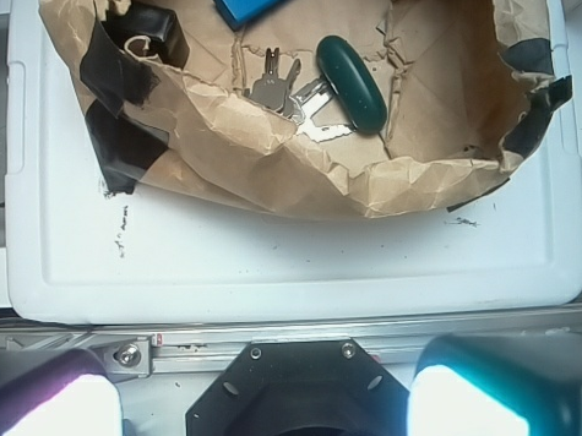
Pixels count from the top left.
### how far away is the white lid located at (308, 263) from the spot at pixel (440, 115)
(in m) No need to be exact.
~0.14 metres

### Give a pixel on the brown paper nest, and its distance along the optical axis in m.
(248, 165), 0.18 metres

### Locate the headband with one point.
can't see any headband

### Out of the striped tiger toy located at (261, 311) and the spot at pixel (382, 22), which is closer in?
striped tiger toy not visible

